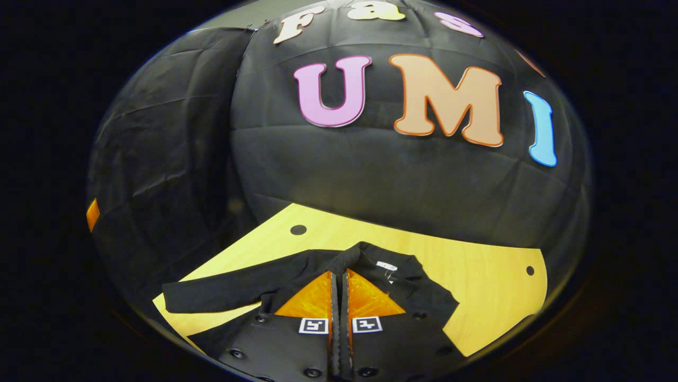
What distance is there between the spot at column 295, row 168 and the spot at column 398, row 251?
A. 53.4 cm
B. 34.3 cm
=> A. 53.4 cm
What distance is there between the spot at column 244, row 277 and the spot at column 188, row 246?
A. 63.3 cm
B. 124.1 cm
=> A. 63.3 cm
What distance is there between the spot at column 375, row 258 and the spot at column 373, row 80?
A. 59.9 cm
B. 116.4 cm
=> A. 59.9 cm
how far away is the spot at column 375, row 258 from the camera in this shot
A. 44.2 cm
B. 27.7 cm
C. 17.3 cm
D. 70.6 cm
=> A. 44.2 cm
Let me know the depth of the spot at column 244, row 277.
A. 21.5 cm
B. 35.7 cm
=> B. 35.7 cm
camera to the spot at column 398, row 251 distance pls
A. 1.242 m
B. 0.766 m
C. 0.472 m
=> C. 0.472 m
